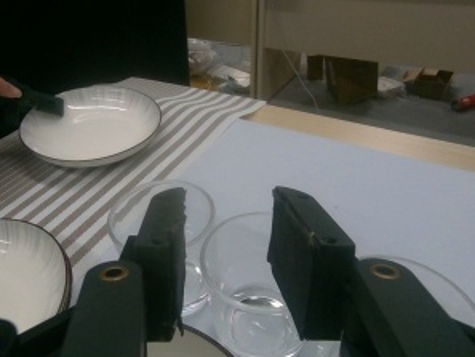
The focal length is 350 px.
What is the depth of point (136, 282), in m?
0.07
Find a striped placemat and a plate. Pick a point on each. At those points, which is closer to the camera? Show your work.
Striped placemat: pixel (19, 188), depth ≈ 41.6 cm
Plate: pixel (107, 125), depth ≈ 50.9 cm
Comparison: 41.6 < 50.9
Closer to the camera: striped placemat
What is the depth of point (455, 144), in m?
0.45
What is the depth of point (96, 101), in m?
0.53
